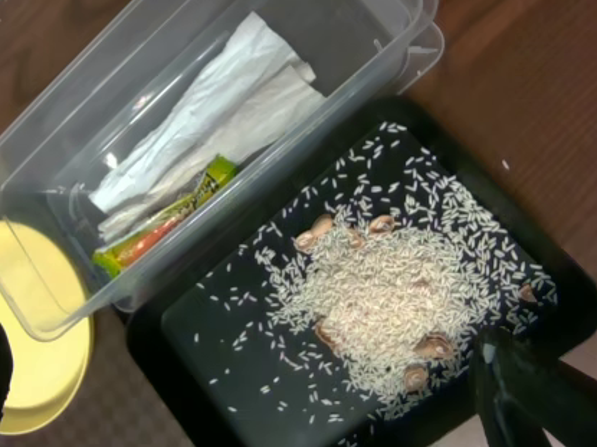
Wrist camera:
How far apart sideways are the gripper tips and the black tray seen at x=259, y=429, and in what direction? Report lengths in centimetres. right: 1.8
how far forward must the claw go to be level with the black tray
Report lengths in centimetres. 17.7
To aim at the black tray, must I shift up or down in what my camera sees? down
